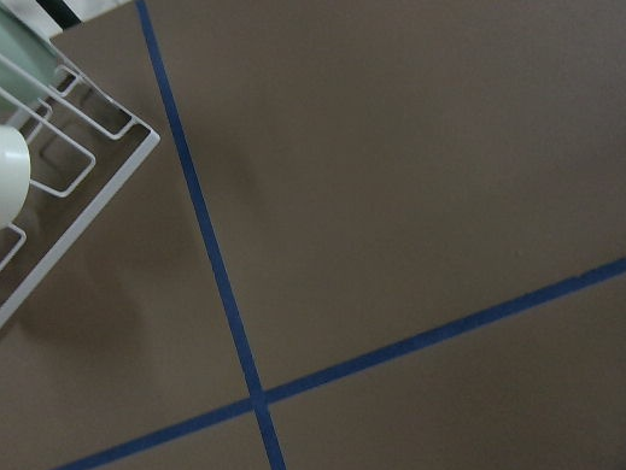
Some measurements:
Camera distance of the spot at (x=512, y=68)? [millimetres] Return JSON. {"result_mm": 413}
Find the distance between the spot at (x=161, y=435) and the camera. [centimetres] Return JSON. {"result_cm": 38.6}
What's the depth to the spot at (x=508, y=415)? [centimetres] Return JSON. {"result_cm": 35.9}
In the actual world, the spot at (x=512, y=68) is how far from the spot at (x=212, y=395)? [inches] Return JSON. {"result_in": 12.5}
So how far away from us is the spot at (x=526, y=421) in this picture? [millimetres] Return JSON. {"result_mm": 356}
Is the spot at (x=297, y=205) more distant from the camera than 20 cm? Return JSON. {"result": true}
